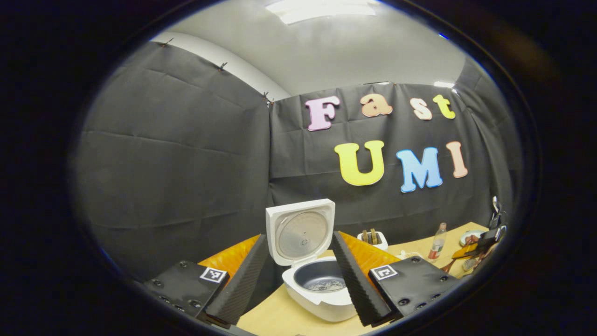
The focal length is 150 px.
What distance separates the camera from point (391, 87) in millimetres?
934

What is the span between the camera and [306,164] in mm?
1131

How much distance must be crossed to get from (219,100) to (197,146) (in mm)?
443

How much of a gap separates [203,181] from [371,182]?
1025mm

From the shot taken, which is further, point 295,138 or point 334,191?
point 295,138

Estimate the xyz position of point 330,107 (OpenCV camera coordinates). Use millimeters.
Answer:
(274, -602, 1159)

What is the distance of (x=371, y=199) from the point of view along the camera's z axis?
88.9cm

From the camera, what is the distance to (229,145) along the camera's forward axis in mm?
917

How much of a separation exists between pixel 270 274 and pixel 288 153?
1150 millimetres

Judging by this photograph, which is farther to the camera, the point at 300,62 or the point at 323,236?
the point at 300,62

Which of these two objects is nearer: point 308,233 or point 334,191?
point 308,233

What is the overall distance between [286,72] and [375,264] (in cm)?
331.8

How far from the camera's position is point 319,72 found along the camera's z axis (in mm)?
2361

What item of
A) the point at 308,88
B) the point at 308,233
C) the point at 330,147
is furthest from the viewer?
the point at 308,88

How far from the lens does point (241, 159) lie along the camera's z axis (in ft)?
3.290

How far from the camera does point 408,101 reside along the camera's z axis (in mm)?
859

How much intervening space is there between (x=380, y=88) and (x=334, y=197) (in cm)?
114.1

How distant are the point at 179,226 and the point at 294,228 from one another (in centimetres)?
56.6

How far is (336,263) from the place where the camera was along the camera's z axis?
1.487 ft

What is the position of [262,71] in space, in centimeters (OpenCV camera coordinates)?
(-74.4, -227.9, 237.8)

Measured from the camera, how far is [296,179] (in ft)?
3.710

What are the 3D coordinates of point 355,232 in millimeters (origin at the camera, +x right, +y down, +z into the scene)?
(388, 489, 885)

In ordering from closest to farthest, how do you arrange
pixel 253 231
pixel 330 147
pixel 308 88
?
pixel 253 231 < pixel 330 147 < pixel 308 88
